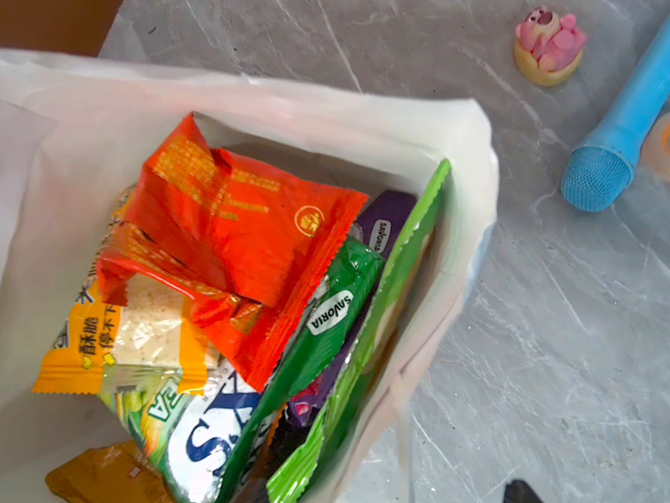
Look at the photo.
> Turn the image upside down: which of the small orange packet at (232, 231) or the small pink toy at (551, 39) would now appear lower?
The small pink toy
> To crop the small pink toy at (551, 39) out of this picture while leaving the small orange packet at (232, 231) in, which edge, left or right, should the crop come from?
Right
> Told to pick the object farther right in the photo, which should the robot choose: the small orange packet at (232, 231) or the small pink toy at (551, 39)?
The small pink toy
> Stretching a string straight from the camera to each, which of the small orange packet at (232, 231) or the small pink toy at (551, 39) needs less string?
The small orange packet
